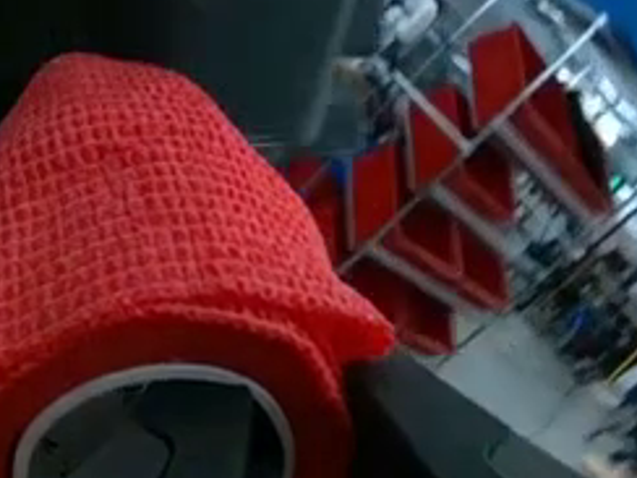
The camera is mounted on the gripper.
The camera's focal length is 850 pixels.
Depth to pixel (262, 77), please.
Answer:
147 millimetres
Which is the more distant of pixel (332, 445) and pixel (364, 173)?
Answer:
Pixel (364, 173)
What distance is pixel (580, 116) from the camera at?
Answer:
3406 millimetres
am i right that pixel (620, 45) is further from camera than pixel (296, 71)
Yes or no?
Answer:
Yes
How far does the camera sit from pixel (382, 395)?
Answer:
83 millimetres
